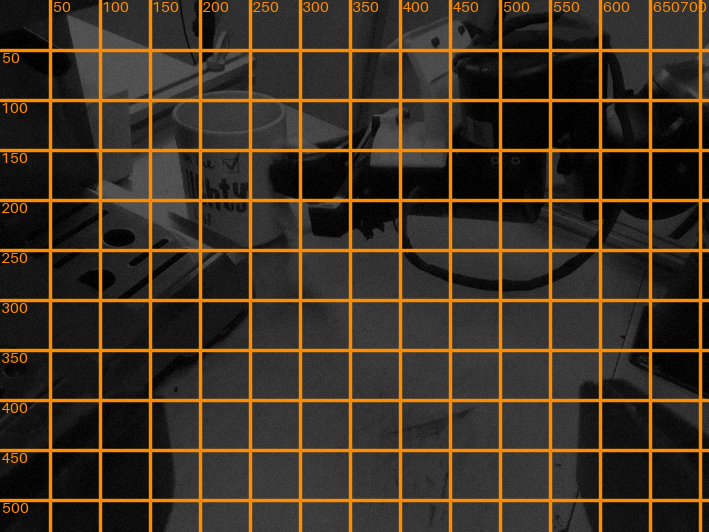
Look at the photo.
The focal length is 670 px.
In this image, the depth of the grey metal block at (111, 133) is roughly 53.5 centimetres.
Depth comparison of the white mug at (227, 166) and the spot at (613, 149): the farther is the white mug at (227, 166).
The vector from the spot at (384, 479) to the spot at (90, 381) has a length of 24.5 centimetres.
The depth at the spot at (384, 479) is 38.9 centimetres.
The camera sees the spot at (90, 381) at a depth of 17.6 centimetres.
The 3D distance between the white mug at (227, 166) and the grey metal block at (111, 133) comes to 13.4 centimetres.
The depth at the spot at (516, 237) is 61.3 centimetres.
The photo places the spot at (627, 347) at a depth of 51.8 centimetres.
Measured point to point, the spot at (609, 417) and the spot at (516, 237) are 52.1 centimetres apart.
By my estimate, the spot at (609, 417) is 10.6 centimetres from the camera.
